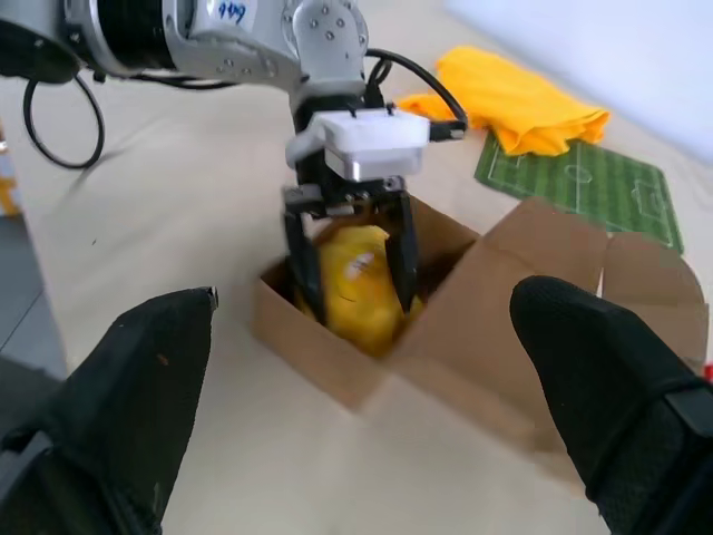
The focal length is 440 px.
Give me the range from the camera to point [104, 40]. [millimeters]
approximately 254 mm
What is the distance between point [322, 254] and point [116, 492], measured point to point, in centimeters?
approximately 22.1 cm
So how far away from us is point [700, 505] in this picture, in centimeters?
approximately 5.7 cm
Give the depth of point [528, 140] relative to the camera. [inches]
approximately 20.5 in
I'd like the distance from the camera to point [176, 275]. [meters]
approximately 0.327 m
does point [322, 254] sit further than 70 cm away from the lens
no
